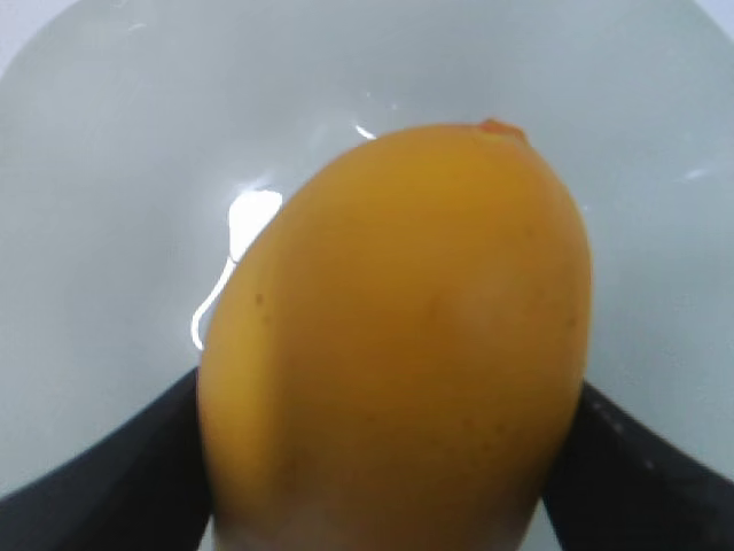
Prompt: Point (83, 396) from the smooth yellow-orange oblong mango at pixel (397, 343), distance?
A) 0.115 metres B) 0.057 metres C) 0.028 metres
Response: A

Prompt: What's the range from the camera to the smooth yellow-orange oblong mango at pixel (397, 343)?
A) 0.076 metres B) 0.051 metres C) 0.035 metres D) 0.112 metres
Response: A

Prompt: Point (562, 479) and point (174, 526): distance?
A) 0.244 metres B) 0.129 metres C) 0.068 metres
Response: C

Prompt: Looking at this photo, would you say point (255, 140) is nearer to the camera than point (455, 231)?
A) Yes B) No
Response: B

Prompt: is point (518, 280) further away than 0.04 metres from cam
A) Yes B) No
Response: A

